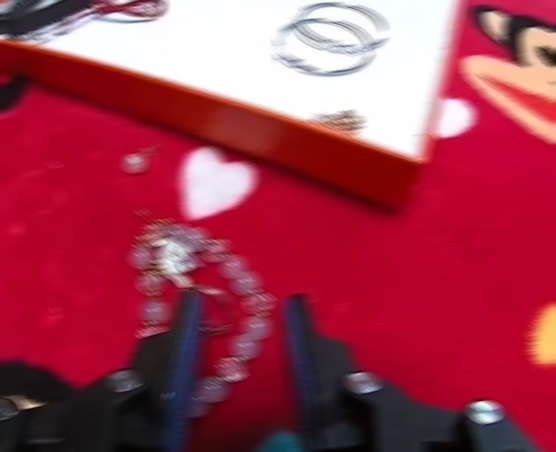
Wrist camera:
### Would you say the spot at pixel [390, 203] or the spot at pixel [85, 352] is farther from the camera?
spot at pixel [390, 203]

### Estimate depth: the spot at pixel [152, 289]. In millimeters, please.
134

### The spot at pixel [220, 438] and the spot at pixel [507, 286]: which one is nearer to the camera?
spot at pixel [220, 438]

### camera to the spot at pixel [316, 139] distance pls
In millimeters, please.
131

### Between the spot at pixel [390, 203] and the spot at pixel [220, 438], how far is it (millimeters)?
98

